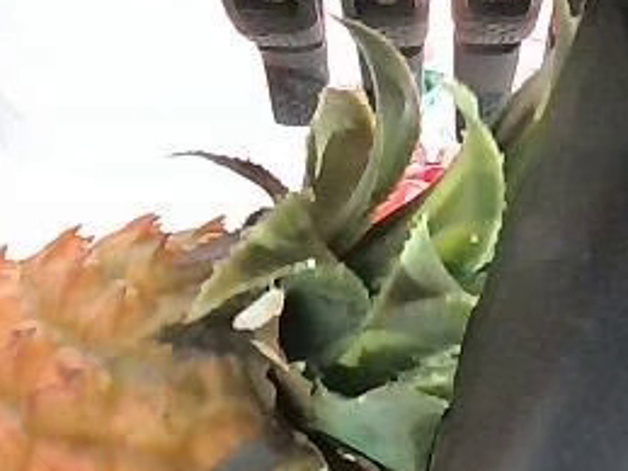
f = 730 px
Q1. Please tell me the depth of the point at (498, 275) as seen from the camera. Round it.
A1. about 7 cm

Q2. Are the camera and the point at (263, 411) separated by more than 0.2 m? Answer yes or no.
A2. no

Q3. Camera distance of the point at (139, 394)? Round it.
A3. about 12 cm

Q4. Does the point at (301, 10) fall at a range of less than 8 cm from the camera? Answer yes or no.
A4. no

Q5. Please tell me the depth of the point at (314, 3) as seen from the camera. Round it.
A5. about 12 cm

